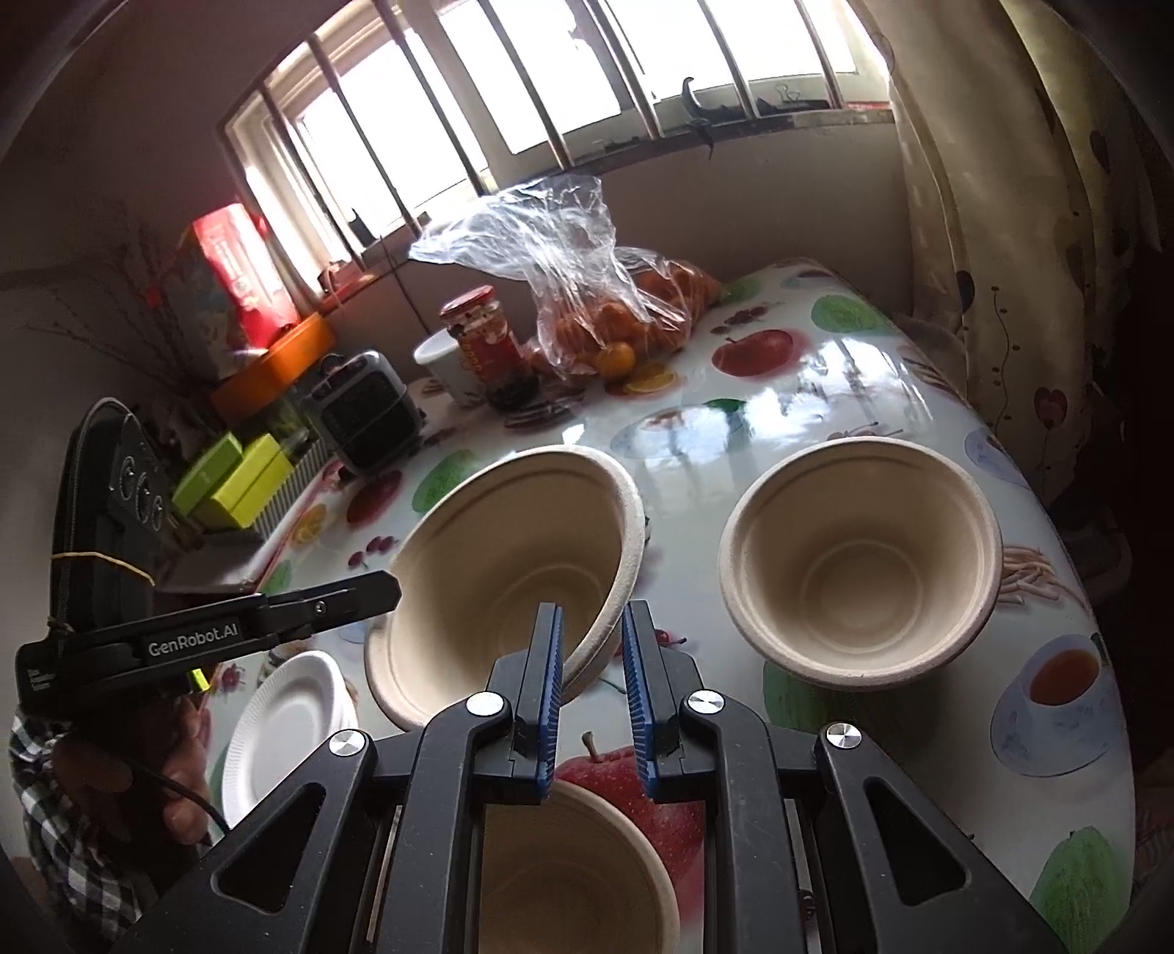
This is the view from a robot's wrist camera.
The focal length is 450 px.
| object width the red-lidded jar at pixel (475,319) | 5.7 centimetres |
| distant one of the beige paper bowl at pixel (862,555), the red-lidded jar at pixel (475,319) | the red-lidded jar |
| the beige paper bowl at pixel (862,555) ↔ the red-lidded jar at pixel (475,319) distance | 40.4 centimetres |
